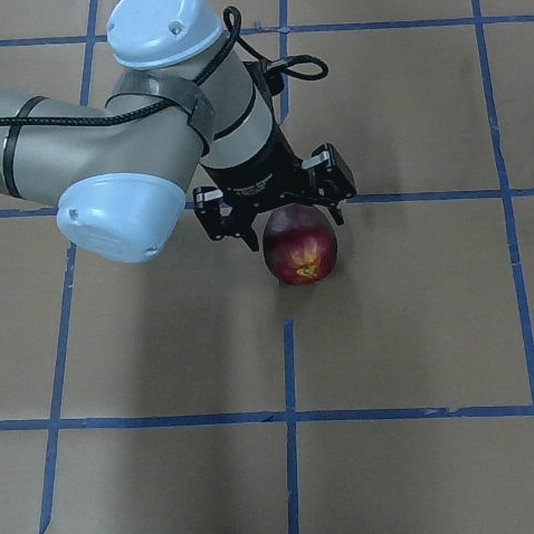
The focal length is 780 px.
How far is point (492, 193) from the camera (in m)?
0.873
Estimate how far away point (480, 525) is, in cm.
73.7
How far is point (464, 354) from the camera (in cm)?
80.3
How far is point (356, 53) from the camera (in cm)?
95.7
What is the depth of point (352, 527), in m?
0.739
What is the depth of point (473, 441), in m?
0.768
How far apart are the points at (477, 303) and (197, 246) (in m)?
0.309
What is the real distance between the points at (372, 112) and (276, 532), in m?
0.477
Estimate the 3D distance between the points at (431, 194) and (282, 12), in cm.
31.0
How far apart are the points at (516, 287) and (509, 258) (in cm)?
3.2
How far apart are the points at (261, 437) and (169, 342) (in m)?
0.140
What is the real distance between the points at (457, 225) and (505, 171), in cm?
8.8
